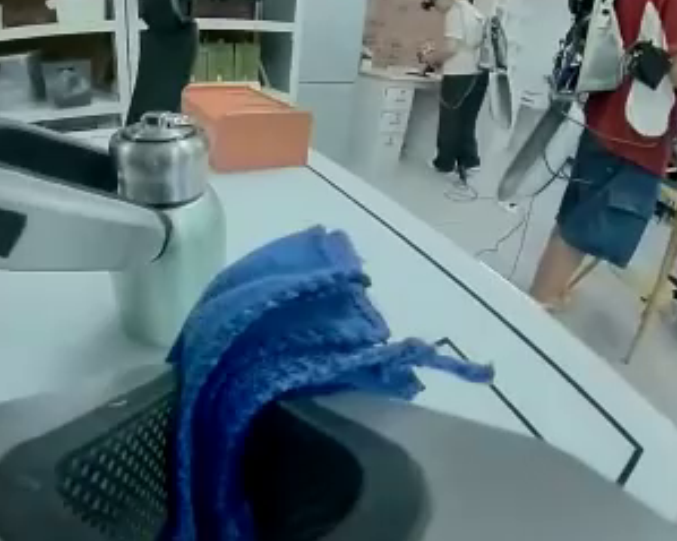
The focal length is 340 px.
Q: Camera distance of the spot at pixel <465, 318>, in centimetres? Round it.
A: 29 centimetres.
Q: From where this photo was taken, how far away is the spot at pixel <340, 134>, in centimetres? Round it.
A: 243 centimetres.
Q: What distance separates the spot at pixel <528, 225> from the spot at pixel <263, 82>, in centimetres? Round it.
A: 213 centimetres.
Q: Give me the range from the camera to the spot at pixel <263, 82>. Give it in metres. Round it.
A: 2.02 metres.
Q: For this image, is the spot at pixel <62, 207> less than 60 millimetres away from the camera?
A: No.
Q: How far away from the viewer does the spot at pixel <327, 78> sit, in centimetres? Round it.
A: 206 centimetres.
